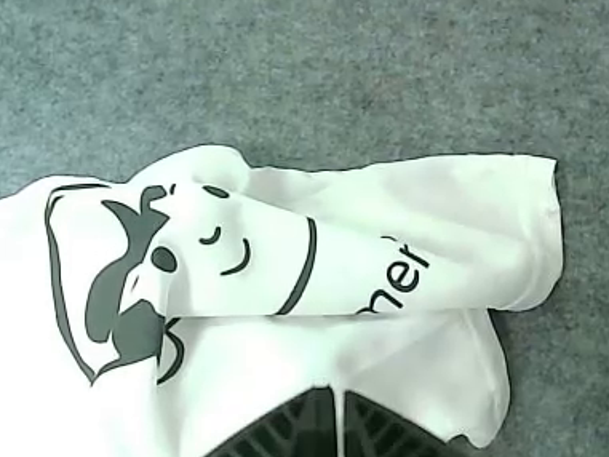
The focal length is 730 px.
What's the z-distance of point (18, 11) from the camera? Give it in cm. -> 39.6
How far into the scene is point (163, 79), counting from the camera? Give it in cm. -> 36.5
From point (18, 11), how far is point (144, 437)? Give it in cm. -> 25.8
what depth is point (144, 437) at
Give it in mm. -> 234
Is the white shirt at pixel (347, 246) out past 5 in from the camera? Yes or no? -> yes
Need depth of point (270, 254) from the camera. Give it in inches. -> 10.4
